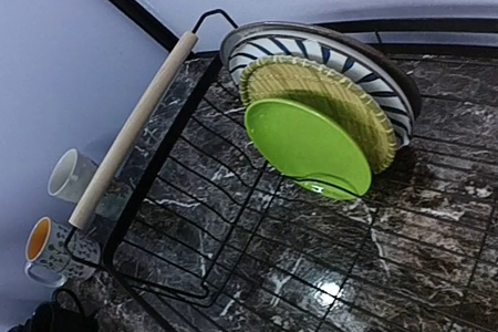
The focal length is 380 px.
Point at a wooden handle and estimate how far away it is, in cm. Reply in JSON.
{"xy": [125, 139], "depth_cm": 39.3}
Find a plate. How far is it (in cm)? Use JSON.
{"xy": [300, 141], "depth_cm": 38.2}
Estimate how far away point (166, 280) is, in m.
0.54
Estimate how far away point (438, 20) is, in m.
0.24
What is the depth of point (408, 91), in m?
0.29
